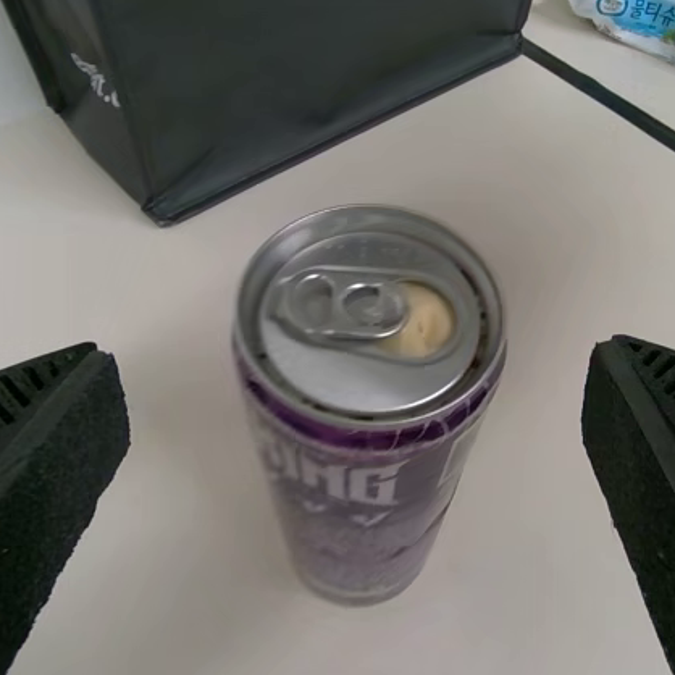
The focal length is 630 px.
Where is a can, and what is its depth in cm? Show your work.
Pixel: (372, 341)
Endpoints: (252, 428), (501, 372)
Size in the image = √((501 − 252)² + (428 − 372)²) = 255 px
Physical size ≈ 5.4 cm
Depth = focal length × physical size ÷ size in the image = 630 × 5.4 ÷ 255 = 13.3 cm
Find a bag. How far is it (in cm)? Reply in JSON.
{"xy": [207, 55], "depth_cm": 28.5}
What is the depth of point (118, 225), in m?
0.327
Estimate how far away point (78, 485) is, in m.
0.099
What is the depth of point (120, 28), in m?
0.252
